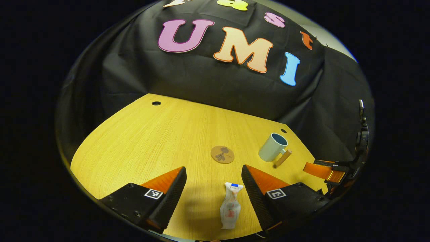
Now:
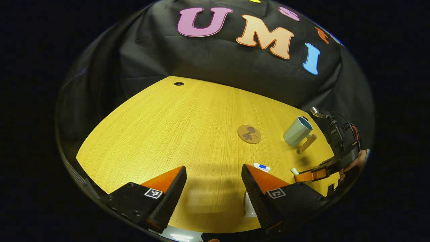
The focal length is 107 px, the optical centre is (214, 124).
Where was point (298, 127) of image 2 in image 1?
[272, 144]
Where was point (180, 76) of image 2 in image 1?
[158, 94]
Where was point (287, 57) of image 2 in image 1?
[264, 70]
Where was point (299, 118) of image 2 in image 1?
[273, 135]
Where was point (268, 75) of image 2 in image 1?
[244, 91]
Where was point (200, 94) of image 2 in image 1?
[176, 114]
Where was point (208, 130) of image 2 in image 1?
[182, 153]
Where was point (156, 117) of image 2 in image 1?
[133, 138]
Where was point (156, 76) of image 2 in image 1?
[136, 93]
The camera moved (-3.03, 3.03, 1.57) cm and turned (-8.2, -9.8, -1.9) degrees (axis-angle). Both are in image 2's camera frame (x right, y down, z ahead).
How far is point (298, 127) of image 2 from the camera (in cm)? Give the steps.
In image 1: (272, 144)
Lens distortion: too large to triangulate
Depth by eye ≈ 29.1 cm
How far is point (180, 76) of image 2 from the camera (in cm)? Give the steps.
In image 1: (158, 94)
Lens distortion: too large to triangulate
Depth by eye ≈ 61.4 cm
